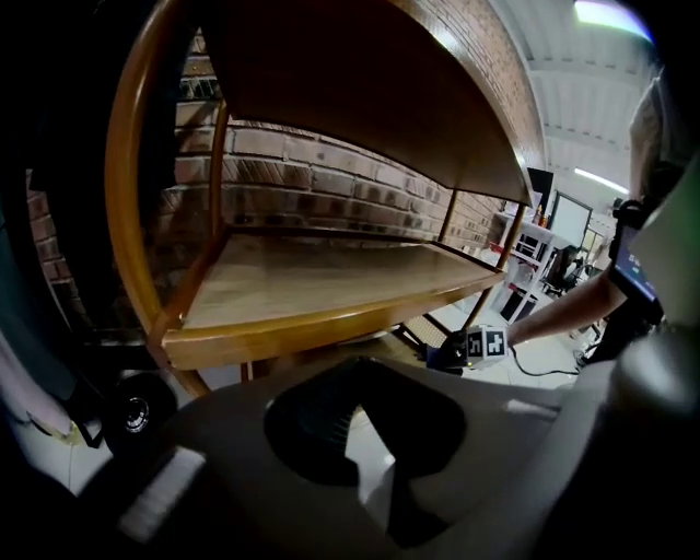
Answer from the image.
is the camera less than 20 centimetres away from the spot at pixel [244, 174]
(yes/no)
No.
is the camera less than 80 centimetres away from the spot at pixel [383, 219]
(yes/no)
Yes.
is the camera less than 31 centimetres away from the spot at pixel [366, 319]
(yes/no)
Yes.
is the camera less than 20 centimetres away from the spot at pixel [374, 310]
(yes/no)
Yes.
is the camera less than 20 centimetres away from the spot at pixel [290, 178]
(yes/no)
No.
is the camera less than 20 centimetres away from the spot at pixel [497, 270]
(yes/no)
No.
